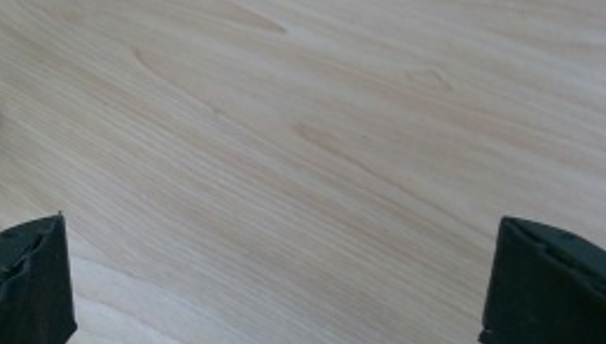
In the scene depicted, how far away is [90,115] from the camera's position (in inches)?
8.68

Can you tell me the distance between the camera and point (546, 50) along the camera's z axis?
267 mm

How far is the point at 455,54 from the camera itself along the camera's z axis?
261mm

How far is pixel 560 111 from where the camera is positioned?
0.797ft

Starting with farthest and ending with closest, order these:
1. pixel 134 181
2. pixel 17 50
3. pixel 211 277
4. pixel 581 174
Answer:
pixel 17 50
pixel 581 174
pixel 134 181
pixel 211 277

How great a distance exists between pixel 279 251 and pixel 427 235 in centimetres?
5.6

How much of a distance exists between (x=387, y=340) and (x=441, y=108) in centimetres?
11.2

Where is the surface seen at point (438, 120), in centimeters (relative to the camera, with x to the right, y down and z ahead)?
(5.8, -2.2, 23.4)

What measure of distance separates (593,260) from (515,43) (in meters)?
0.213

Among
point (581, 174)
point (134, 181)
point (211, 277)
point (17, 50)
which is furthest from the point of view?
point (17, 50)

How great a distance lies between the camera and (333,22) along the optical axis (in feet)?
0.884

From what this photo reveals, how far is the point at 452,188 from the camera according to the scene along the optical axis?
21.2 cm

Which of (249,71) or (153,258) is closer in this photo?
(153,258)

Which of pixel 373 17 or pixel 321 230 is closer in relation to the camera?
pixel 321 230

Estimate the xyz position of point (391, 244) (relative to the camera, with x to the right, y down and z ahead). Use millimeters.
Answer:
(32, 27, 195)

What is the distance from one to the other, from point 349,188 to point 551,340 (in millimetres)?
130

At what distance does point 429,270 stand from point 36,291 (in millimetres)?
146

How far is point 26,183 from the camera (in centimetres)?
19.6

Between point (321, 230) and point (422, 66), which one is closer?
point (321, 230)

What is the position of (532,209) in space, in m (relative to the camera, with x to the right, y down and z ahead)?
(0.088, 0.015, 0.209)

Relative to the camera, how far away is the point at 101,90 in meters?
0.230

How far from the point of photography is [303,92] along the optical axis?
238 mm

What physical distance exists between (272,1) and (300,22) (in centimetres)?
2.2
